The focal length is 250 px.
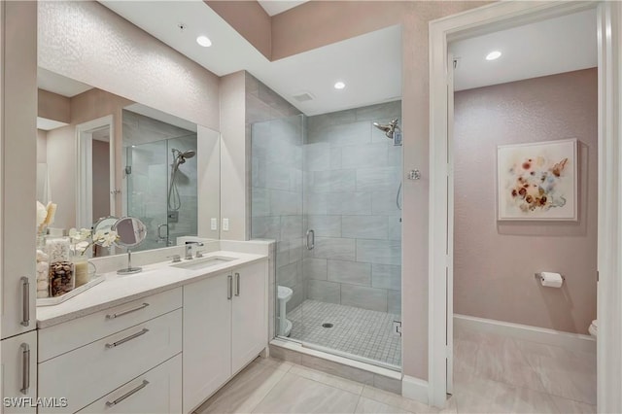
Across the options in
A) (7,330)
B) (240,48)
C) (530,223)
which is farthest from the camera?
(530,223)

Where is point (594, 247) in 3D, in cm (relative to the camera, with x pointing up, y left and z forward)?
(-36, -250, 222)

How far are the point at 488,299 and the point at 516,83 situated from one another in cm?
218

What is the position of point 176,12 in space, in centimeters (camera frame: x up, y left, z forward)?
(130, 90, 168)

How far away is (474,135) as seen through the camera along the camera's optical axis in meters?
2.65

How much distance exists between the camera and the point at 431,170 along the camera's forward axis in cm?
162

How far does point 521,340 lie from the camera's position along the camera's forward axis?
2430mm

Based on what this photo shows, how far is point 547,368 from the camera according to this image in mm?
2016

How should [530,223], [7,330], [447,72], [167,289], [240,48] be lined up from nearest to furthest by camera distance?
1. [7,330]
2. [167,289]
3. [447,72]
4. [240,48]
5. [530,223]

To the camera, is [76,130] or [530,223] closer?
[76,130]

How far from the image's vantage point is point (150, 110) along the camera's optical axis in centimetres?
193

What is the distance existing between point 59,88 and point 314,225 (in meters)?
2.57

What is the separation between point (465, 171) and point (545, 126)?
0.75 metres

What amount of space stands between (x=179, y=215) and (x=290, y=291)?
131 centimetres

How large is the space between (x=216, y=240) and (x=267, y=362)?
117cm

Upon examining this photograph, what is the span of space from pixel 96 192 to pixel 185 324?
1025 mm

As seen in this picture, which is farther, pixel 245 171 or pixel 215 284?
pixel 245 171

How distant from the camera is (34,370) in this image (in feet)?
3.00

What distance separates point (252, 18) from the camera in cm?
201

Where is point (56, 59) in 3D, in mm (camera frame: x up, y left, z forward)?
(836, 1443, 1434)

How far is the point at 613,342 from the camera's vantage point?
1.31 m

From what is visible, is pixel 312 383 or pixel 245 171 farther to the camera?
pixel 245 171

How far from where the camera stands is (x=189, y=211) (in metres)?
2.22
